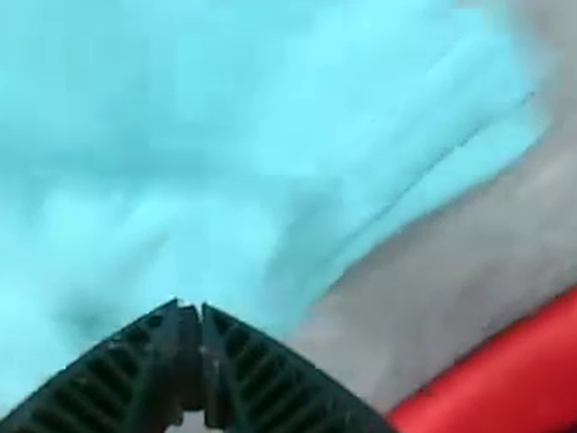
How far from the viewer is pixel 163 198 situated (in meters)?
0.185

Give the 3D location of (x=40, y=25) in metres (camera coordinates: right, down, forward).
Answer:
(-0.054, -0.041, 0.169)

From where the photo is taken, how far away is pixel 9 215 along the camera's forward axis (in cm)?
18.2

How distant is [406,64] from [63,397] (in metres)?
0.111

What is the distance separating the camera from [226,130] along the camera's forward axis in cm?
18.1

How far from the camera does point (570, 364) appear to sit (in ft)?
0.651

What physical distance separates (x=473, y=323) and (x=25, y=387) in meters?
0.116

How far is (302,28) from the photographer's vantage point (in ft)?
0.574

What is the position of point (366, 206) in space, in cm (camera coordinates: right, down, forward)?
(1.9, -0.2, 19.2)

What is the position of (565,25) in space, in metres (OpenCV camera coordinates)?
(0.062, -0.043, 0.182)

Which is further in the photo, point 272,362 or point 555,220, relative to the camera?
point 555,220

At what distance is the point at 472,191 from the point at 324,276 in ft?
0.135

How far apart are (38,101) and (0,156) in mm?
16

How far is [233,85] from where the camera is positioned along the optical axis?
0.178m

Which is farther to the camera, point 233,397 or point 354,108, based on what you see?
point 354,108

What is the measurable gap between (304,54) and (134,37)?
0.124 feet

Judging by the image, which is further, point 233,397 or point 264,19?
point 264,19

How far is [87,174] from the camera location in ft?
0.593

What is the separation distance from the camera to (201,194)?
186mm

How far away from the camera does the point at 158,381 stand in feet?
0.378

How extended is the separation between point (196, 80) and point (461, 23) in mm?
61
